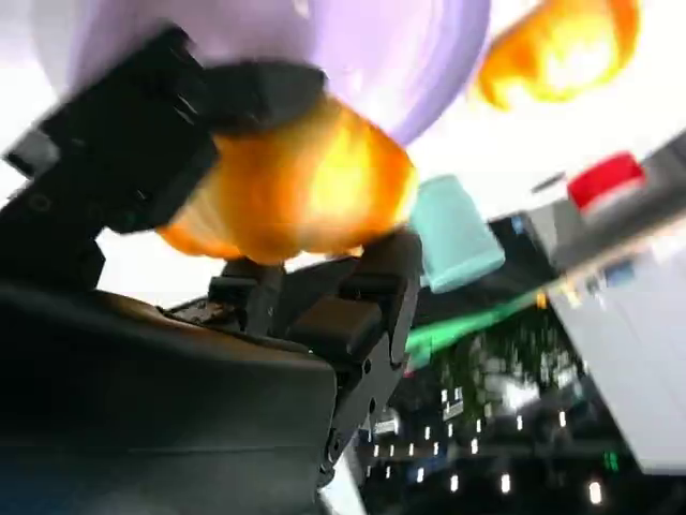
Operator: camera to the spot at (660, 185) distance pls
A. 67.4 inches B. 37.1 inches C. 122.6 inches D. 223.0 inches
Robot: A. 67.4 inches
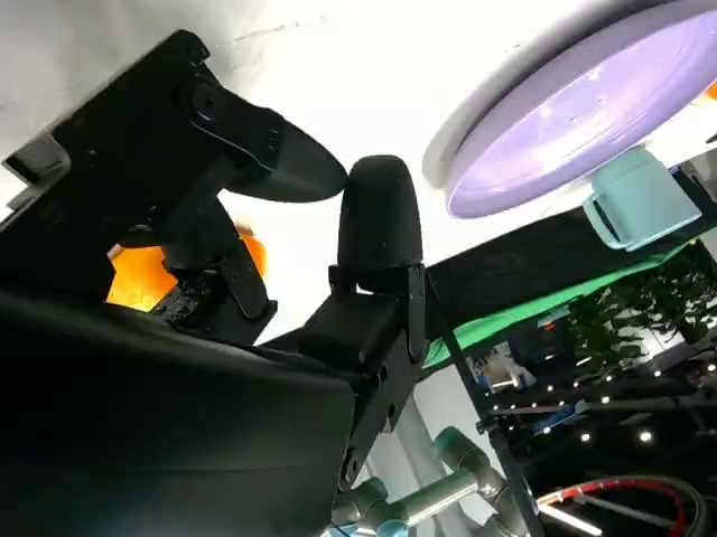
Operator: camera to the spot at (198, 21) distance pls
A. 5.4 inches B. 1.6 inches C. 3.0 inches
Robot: A. 5.4 inches
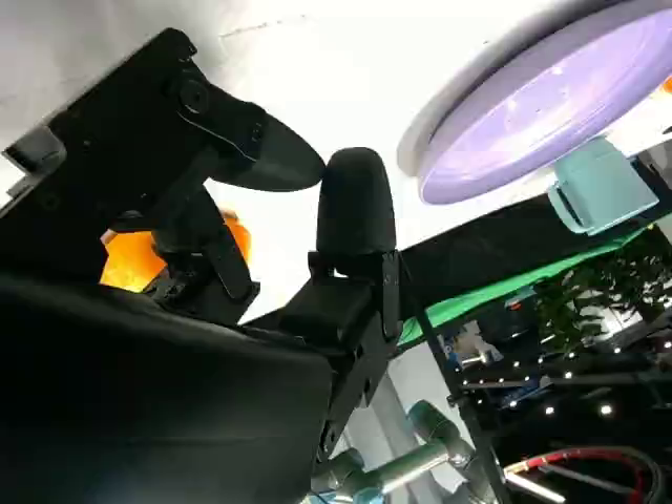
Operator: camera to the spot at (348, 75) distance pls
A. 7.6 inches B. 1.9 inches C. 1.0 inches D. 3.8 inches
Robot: A. 7.6 inches
